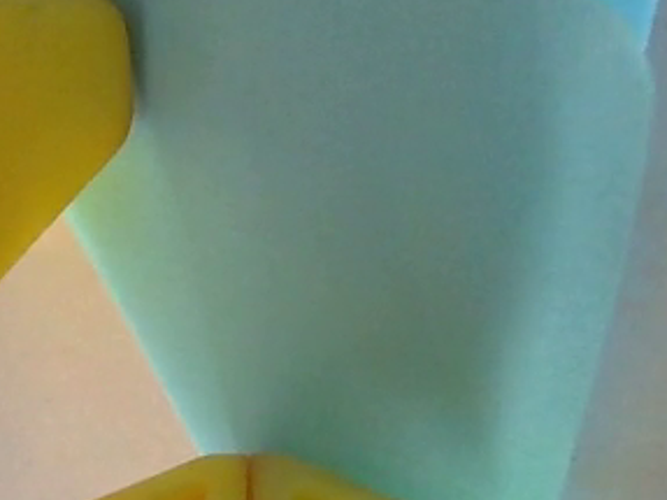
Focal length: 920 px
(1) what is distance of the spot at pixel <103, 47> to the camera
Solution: About 0.085 meters.
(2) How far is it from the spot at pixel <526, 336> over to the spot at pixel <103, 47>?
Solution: About 0.047 meters.
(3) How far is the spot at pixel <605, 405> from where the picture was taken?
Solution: About 0.079 meters.
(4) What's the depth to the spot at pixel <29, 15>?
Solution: About 0.074 meters.
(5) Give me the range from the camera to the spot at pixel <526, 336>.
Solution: About 0.080 meters.
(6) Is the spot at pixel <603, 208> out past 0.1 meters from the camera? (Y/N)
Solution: N.
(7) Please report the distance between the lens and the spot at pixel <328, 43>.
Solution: About 0.078 meters.
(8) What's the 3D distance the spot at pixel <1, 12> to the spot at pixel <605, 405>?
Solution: About 0.059 meters.
